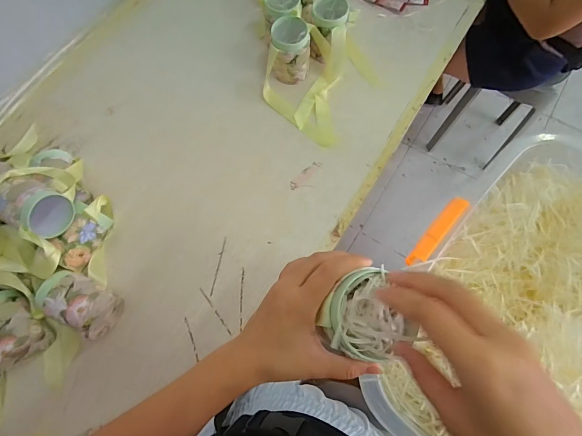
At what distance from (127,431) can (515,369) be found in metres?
0.279

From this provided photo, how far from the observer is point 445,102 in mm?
1481

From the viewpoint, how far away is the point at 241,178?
2.030ft

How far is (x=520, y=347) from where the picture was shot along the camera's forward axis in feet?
0.563

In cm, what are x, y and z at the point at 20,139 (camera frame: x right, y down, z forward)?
(-52.1, -15.2, 65.1)

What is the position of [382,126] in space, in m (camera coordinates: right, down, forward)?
(0.174, -0.174, 0.645)

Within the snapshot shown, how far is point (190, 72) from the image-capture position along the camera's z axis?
72.3 cm

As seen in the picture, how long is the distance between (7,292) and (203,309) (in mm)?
284

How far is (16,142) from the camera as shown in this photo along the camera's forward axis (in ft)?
2.129

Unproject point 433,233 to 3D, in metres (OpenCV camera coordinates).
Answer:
(0.195, 0.022, 0.463)

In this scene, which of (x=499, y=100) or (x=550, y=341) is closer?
(x=550, y=341)

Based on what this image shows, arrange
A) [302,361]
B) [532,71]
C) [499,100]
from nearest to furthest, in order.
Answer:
[302,361], [532,71], [499,100]

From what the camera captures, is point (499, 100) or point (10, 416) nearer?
point (10, 416)

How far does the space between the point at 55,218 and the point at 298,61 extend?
0.489m

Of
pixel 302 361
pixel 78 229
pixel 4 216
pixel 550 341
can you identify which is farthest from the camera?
pixel 78 229

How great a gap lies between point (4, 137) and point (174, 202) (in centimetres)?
38.3

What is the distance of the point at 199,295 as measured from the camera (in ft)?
1.793

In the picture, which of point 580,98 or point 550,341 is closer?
point 550,341

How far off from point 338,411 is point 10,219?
49.5 centimetres

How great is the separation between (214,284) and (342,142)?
34.6cm

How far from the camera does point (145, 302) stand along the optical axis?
543mm

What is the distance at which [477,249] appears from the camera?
47.9 cm

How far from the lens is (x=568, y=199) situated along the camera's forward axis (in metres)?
0.491
